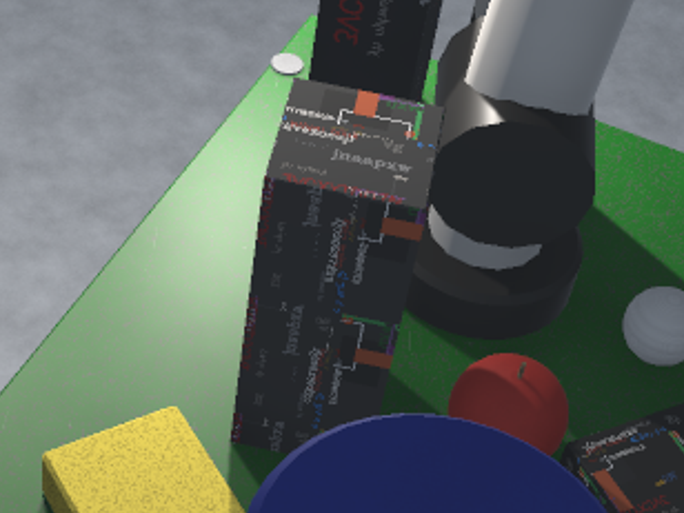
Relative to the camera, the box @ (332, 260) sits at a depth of 27.0 inches.
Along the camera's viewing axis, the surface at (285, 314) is 28.1 inches out.
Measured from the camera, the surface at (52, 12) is 96.8 inches away.
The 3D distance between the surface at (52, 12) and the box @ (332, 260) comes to 73.7 inches.
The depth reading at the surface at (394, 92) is 34.8 inches.
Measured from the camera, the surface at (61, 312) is 79.5 inches away.
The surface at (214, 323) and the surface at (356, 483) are 23.4 inches apart.
